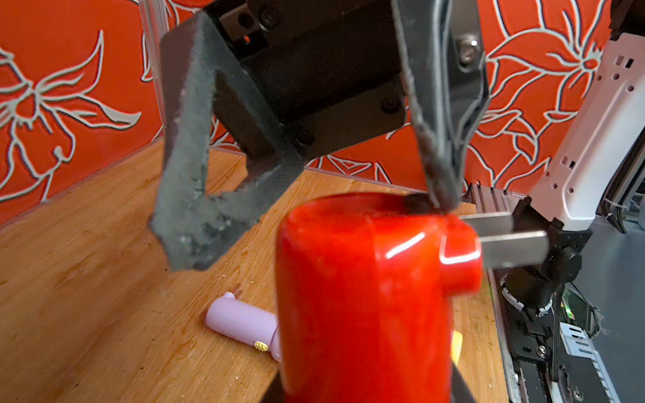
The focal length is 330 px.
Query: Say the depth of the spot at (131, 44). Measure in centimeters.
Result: About 71.0 centimeters.
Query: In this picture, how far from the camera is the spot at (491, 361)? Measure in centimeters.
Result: About 37.9 centimeters.
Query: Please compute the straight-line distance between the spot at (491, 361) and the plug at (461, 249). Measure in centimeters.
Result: Estimated: 40.5 centimeters.
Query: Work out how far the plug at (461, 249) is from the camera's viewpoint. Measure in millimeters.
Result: 60 millimeters.
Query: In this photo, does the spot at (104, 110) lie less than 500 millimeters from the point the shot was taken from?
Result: nope
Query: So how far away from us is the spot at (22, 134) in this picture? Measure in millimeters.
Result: The camera is 566 millimeters from the spot at (22, 134).
